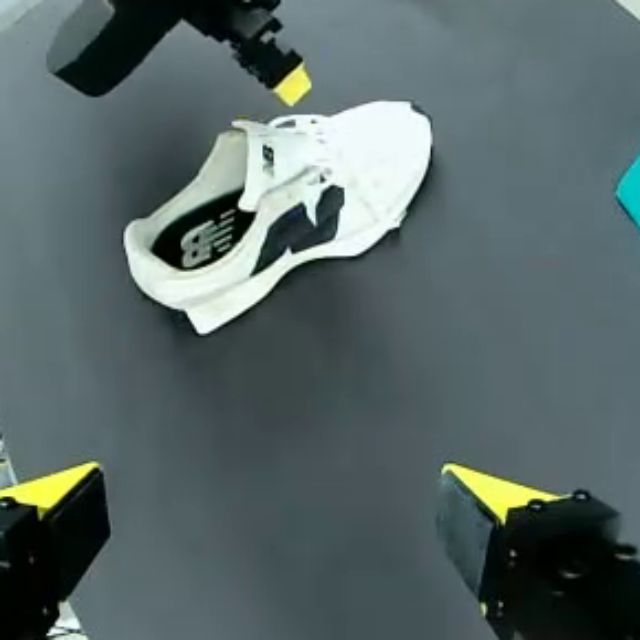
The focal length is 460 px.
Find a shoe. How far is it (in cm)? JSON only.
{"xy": [296, 190], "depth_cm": 34.2}
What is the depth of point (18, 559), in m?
0.06
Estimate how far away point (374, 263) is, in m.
0.40
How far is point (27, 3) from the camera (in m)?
0.71
